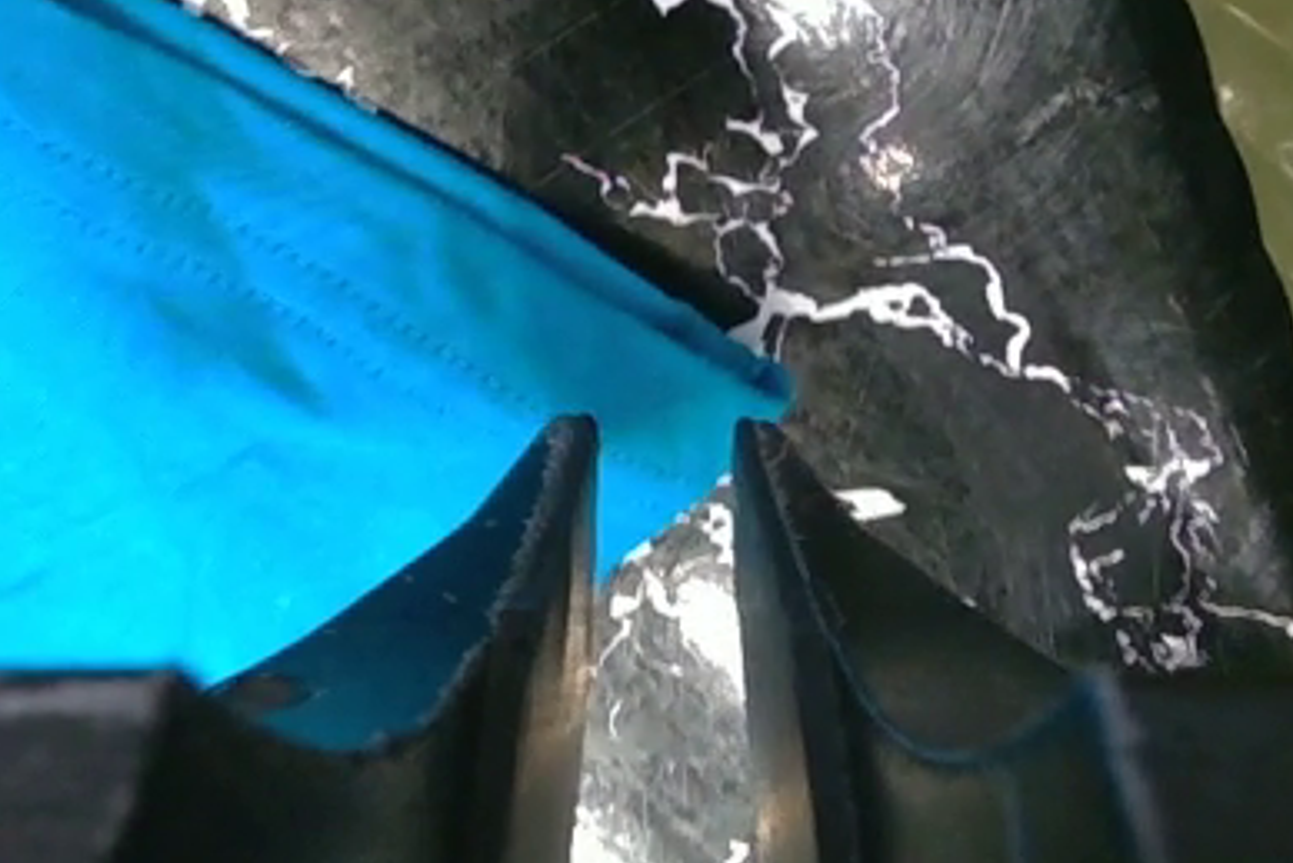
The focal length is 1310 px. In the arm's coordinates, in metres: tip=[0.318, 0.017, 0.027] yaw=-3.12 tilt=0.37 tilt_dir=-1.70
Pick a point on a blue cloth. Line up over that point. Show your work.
Blue cloth: pixel (44, 334)
Going straight down, the gripper lands at: (654, 378)
Offset right in the picture ≈ -0.073 m
Offset up in the picture ≈ 0.010 m
Picture right, in the arm's axes = (cos(yaw), sin(yaw)) = (cos(-3.12), sin(-3.12)) = (-1.000, -0.022)
Picture up, in the arm's axes = (-sin(yaw), cos(yaw)) = (0.022, -1.000)
Move = offset right * picture right + offset up * picture up = -0.073 * (-1.000, -0.022) + 0.010 * (0.022, -1.000) = (0.073, -0.008) m
Goal = tip + move = (0.318, 0.017) + (0.073, -0.008) = (0.391, 0.009) m
Distance to move = sqrt(0.073^2 + (-0.008)^2) = 0.073 m
Lined up before moving (within 0.02 m)? 0.073 >= 0.02, so no
